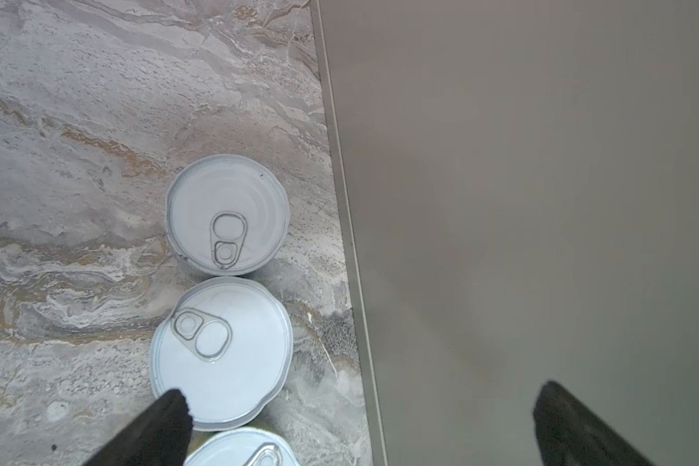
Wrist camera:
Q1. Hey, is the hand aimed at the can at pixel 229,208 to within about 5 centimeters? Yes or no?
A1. no

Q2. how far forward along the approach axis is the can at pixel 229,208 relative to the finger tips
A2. about 13.9 centimeters

